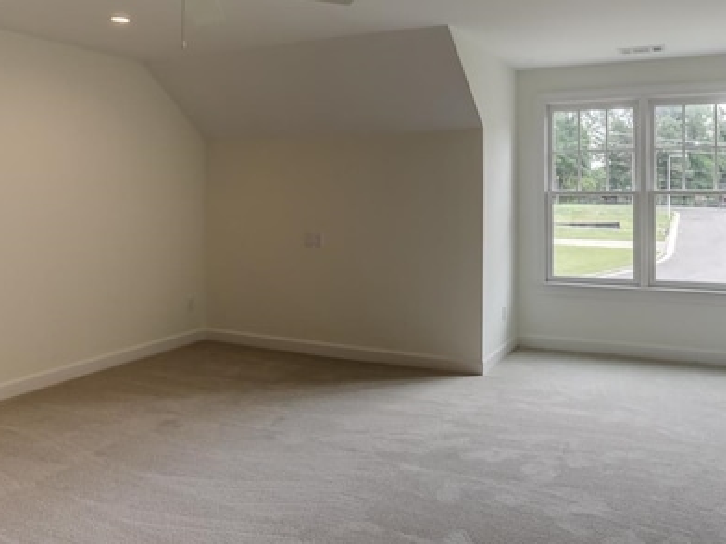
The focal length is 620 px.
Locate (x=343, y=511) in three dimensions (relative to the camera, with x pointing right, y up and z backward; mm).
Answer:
(-73, -1048, -2780)

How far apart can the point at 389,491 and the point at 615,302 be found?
314 cm

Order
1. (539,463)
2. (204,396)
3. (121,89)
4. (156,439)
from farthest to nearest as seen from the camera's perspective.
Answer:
(121,89), (204,396), (156,439), (539,463)

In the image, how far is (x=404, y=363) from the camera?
5.17 metres

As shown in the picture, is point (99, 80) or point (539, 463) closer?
point (539, 463)

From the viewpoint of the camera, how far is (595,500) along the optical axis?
2.73 m

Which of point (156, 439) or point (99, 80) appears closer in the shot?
point (156, 439)

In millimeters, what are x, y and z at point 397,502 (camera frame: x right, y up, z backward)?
(166, -1038, -2832)

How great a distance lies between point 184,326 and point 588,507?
4.32m

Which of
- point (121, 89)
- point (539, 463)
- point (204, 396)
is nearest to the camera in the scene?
point (539, 463)

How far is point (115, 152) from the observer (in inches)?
208

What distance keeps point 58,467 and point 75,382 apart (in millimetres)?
1662

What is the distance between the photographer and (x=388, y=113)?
16.1 feet

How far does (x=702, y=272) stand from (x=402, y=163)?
270 centimetres

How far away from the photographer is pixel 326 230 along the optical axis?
5.54 metres

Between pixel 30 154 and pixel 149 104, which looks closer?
pixel 30 154

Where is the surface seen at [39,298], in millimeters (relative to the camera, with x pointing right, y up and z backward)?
(-2333, -185, -4824)

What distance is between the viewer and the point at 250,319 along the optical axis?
5997mm

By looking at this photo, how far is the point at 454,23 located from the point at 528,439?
104 inches

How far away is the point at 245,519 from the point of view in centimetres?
277

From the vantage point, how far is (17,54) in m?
4.51

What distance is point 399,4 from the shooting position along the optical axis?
355 cm

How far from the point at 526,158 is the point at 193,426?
3534 mm
